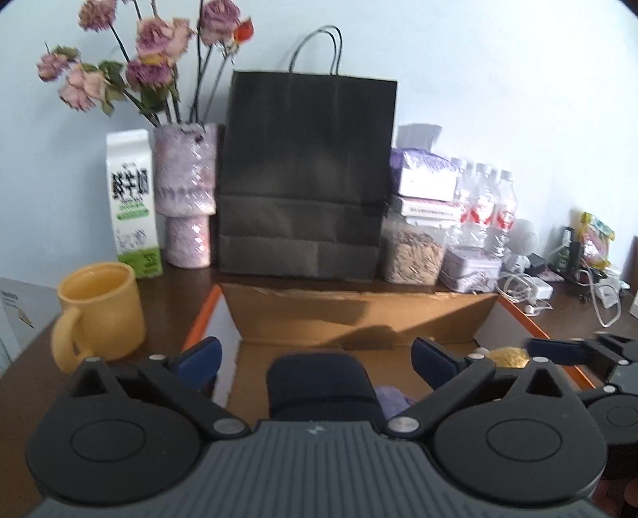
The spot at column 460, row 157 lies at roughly 51.9cm from the camera.
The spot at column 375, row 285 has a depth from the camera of 47.7cm.
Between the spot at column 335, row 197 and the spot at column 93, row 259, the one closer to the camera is the spot at column 335, row 197.
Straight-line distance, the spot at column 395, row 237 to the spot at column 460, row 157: 24.3cm.
